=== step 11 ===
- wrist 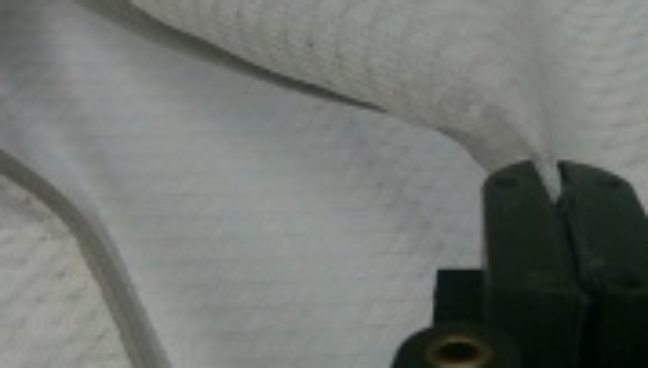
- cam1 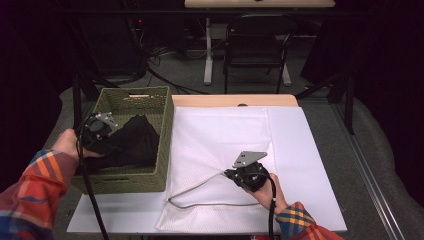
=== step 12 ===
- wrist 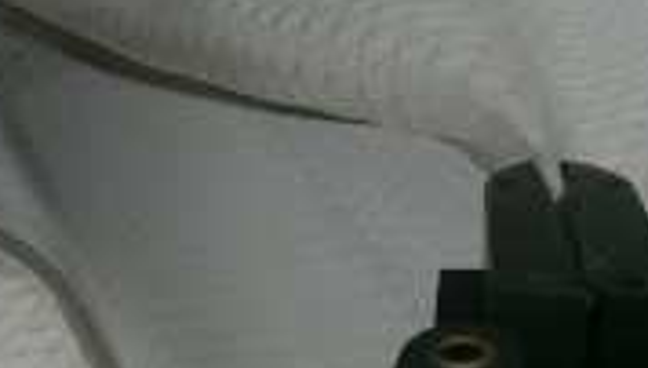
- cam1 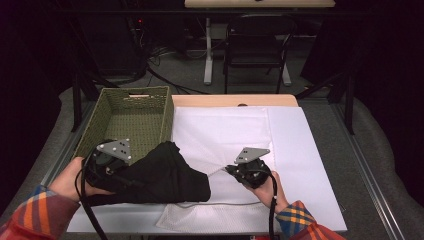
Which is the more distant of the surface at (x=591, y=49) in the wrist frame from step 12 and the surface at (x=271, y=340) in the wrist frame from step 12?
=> the surface at (x=591, y=49) in the wrist frame from step 12
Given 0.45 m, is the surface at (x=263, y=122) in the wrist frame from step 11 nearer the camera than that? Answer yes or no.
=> yes
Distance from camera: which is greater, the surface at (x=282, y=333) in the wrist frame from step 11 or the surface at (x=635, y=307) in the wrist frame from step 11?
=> the surface at (x=282, y=333) in the wrist frame from step 11
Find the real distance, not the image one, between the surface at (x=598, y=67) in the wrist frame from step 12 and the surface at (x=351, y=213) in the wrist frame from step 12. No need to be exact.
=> approx. 0.09 m
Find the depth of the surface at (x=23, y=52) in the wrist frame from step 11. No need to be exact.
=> approx. 0.24 m
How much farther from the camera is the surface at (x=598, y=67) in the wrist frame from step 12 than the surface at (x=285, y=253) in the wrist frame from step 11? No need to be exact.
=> 0.03 m
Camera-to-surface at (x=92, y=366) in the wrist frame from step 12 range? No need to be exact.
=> approx. 0.20 m
